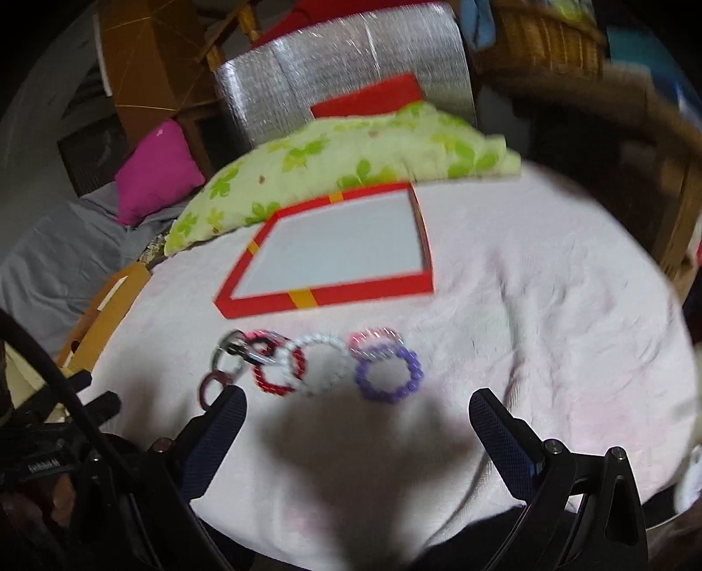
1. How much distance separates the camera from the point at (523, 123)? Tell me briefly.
About 70 centimeters.
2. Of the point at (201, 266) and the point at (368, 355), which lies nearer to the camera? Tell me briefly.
Closer: the point at (368, 355)
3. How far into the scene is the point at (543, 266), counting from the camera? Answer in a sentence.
I'd estimate 24 centimeters.
